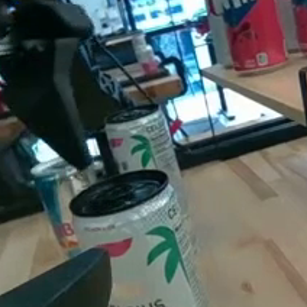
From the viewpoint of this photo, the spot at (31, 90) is 0.302 m away.
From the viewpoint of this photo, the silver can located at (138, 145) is 0.441 m away.
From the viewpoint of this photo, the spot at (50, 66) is 0.294 m away.
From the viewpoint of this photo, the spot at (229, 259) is 0.456 m away.
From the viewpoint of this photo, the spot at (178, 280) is 0.236 m away.
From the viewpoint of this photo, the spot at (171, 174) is 0.460 m away.
